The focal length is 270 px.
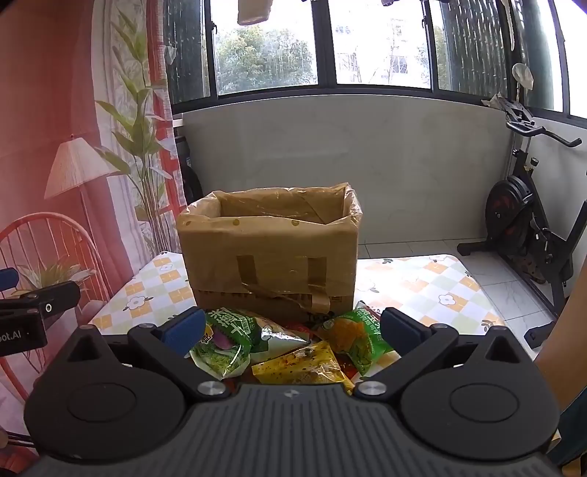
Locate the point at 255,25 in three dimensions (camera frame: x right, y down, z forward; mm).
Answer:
(-242, -1418, 1352)

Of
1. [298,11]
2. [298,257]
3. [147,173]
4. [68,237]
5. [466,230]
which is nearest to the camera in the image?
[298,257]

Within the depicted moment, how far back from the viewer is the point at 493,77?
1.316 metres

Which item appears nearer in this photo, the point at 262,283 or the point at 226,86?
the point at 262,283

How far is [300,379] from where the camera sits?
35.8 cm

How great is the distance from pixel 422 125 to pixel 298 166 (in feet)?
2.707

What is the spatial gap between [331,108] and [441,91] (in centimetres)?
77.5

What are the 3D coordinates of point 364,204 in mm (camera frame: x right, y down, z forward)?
(460, -262, 1716)

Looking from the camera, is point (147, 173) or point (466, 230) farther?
point (466, 230)

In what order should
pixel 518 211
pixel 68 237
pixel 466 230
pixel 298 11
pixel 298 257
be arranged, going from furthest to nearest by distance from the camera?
pixel 466 230
pixel 298 11
pixel 518 211
pixel 68 237
pixel 298 257

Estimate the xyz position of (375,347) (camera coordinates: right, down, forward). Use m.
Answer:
(0.129, 0.161, 0.396)

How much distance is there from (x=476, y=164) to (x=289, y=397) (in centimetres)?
196.5

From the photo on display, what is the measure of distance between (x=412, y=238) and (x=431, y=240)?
154mm

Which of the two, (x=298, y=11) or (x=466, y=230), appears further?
(x=466, y=230)

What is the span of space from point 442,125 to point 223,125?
1361mm

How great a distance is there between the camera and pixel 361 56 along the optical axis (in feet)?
4.600

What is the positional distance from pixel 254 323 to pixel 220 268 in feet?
0.376

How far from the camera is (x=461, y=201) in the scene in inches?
63.71

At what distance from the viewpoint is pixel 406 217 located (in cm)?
172.9

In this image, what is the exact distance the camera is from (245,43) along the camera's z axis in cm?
141.8

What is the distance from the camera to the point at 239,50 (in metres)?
1.445

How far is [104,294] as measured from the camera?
64.8cm

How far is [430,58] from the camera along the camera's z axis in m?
1.312
